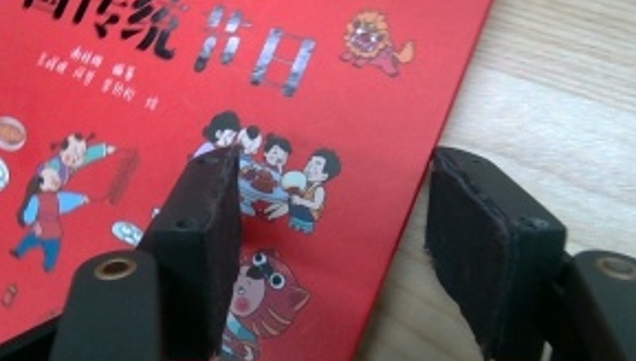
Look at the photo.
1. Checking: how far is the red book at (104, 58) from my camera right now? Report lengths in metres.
0.132 metres
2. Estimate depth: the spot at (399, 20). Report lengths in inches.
4.0 inches
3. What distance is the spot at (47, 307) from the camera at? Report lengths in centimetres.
11.0 centimetres
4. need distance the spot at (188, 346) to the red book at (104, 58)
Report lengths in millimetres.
94 millimetres
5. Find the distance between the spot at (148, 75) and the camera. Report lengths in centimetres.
12.2 centimetres
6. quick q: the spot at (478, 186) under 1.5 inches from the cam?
No
